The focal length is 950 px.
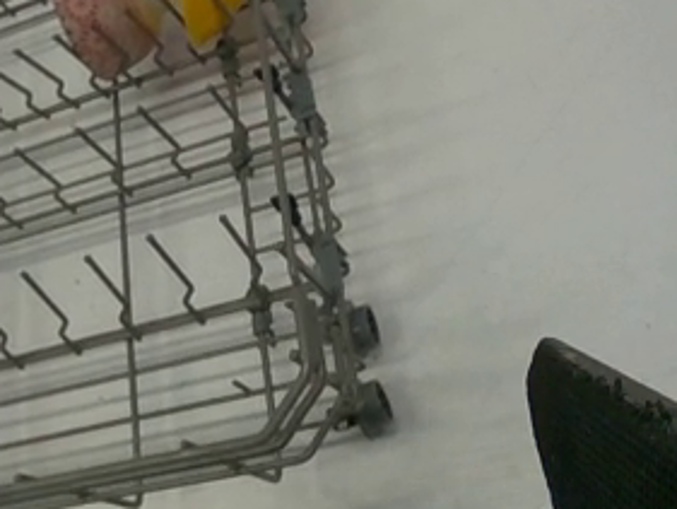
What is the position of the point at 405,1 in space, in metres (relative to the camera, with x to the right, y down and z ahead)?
(0.045, -0.174, 0.651)

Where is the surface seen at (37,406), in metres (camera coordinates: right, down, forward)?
(-0.200, 0.100, 0.615)

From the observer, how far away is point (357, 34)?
65.4cm

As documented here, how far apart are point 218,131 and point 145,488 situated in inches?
9.44

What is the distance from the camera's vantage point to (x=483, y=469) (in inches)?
20.75

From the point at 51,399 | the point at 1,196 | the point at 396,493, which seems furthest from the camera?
the point at 1,196

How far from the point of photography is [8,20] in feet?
2.45

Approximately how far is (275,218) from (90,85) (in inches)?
7.77

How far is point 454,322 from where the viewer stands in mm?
561

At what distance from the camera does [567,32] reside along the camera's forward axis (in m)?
0.61

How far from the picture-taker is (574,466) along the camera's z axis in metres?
0.14

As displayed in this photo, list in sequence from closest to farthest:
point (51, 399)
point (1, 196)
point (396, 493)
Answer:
point (396, 493), point (51, 399), point (1, 196)

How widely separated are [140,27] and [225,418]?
10.06 inches

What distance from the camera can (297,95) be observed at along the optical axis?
1.839 feet

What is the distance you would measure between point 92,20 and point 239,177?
136mm

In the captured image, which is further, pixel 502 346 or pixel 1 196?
pixel 1 196

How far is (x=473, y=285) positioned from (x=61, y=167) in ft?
1.02

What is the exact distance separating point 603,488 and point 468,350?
431 millimetres

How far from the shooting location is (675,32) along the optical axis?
1.921ft

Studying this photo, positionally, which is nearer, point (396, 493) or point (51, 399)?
point (396, 493)

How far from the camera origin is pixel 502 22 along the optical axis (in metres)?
0.62

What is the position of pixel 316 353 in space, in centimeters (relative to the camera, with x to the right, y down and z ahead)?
(-1.1, 4.4, 42.8)
